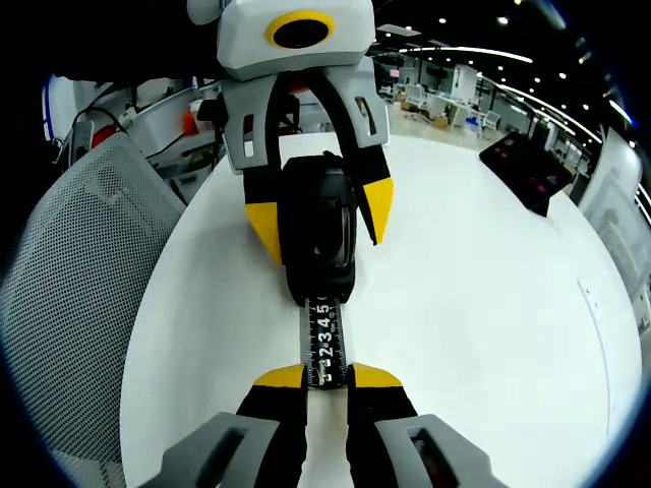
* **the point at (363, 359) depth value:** 130 millimetres
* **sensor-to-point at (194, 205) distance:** 256 millimetres
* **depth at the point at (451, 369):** 119 millimetres
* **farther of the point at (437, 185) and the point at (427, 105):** the point at (427, 105)
